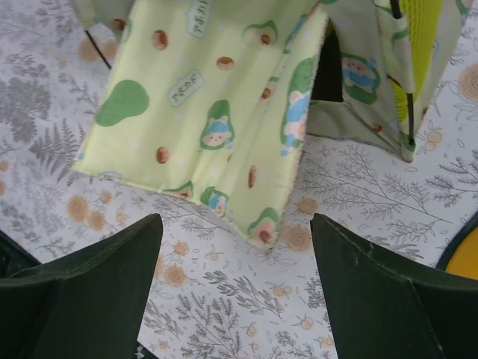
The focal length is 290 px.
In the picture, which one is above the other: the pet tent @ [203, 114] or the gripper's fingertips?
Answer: the pet tent @ [203, 114]
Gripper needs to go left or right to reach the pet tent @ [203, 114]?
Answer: left
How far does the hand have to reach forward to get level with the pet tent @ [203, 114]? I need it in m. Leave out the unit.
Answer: 0.182
